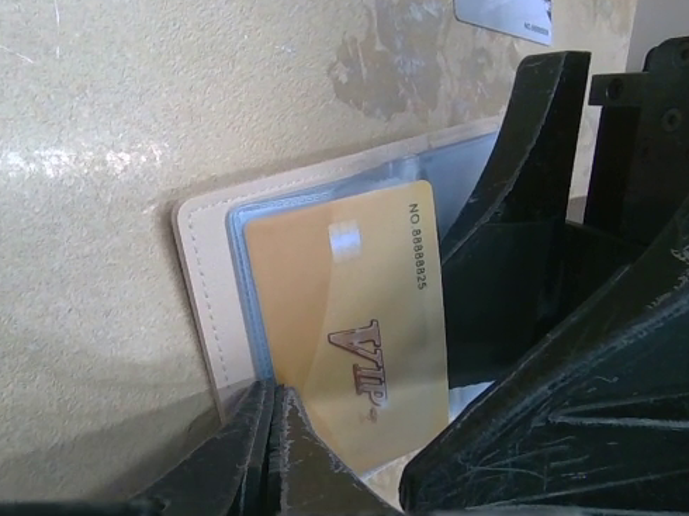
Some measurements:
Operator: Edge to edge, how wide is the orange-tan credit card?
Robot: About 52 millimetres.
